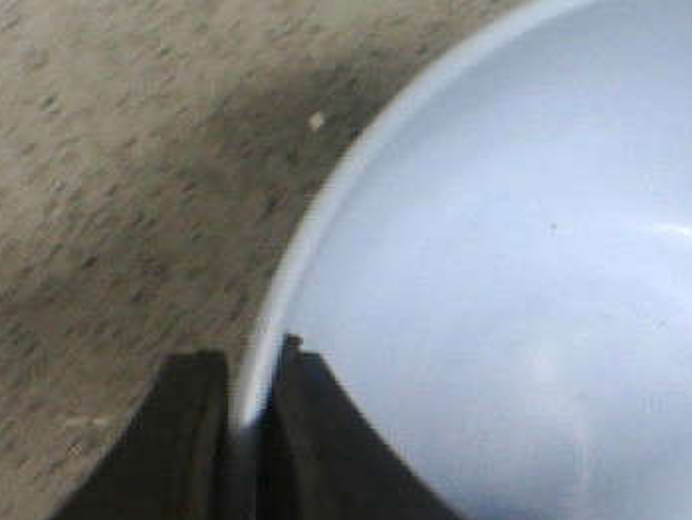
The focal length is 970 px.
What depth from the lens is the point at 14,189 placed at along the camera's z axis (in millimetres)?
239

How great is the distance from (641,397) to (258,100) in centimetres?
12.6

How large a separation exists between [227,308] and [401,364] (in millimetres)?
93

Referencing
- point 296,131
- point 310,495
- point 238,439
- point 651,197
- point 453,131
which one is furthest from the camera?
point 296,131

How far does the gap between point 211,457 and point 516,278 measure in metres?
0.08

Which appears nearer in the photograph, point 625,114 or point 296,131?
point 625,114

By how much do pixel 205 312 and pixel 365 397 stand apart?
3.73 inches

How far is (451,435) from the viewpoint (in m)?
0.17

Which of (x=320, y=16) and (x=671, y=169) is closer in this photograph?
(x=671, y=169)

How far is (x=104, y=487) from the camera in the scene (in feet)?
0.28

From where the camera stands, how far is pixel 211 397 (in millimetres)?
107

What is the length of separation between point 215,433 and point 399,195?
5.9cm

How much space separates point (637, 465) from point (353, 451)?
9.3 centimetres

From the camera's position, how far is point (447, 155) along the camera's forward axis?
15.0 centimetres

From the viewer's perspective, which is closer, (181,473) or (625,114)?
(181,473)

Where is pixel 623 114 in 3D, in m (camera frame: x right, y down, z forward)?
(0.043, -0.023, 0.157)

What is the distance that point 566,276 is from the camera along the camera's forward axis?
169 millimetres

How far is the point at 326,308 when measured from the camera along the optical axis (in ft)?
0.49

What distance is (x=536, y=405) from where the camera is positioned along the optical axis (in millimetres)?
170

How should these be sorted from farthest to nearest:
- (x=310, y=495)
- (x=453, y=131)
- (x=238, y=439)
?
(x=453, y=131)
(x=238, y=439)
(x=310, y=495)

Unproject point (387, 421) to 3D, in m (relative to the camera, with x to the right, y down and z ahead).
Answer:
(0.006, 0.026, 0.160)

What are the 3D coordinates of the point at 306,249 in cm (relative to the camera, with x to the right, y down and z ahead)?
(-0.5, -0.1, 12.4)

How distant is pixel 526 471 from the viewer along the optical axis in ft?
0.56
